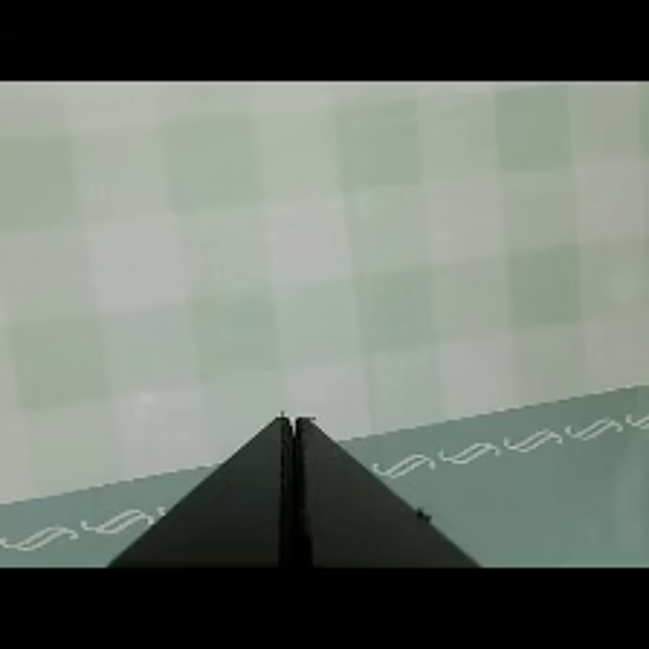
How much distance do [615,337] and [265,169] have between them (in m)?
0.200

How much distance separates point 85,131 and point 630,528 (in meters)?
0.338

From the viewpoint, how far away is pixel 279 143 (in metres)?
0.316

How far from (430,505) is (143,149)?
21.9 centimetres

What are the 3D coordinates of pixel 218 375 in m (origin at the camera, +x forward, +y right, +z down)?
(0.323, -0.039, 0.018)

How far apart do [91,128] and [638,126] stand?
0.867ft

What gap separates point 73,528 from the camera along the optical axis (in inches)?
12.45

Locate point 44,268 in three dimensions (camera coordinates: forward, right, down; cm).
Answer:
(30.3, -11.2, -2.9)

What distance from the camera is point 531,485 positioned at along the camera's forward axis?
359 millimetres

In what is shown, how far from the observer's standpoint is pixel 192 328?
0.318 meters

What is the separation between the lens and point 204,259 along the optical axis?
0.315 m

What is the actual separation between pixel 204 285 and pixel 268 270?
30 mm

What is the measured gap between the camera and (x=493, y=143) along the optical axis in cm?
33.5

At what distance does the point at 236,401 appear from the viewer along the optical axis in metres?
0.326

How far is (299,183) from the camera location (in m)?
0.320

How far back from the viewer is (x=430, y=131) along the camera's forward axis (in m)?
0.329

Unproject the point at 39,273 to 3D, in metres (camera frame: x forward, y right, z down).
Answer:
(0.302, -0.115, -0.027)

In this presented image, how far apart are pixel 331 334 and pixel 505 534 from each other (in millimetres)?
140
